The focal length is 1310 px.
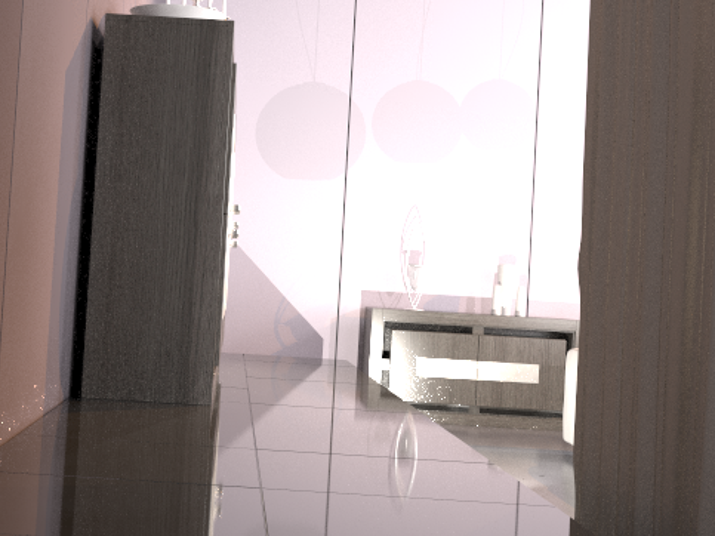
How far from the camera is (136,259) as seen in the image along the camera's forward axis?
3.60m

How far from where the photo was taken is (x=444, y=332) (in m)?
6.68

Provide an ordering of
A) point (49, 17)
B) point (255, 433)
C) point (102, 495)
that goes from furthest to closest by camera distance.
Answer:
point (255, 433) → point (49, 17) → point (102, 495)

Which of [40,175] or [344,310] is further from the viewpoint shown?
[344,310]

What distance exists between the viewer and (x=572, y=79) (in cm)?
714

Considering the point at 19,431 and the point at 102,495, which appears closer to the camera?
the point at 102,495

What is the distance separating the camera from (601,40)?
8.72ft

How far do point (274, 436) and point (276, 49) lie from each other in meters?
4.29

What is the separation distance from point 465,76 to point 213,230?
12.2 feet

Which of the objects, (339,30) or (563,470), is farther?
(339,30)

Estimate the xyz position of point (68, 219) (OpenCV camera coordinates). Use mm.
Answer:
(-751, -125, 3360)

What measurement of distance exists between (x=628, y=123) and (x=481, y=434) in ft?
12.8

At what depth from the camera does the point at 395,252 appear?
7044 mm

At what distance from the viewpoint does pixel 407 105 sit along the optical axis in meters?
7.05

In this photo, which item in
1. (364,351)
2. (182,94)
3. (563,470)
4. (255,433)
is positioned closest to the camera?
(255,433)

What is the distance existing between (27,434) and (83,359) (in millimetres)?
887

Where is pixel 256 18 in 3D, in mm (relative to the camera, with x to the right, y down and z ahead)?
(-539, -1339, 6985)

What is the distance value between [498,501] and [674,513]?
291mm

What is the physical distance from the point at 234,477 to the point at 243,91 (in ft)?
15.9

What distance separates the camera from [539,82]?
712cm

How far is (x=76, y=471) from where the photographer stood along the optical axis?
225 cm

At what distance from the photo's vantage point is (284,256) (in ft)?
22.9

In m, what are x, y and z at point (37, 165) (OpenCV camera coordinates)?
(-0.69, -0.22, 2.78)
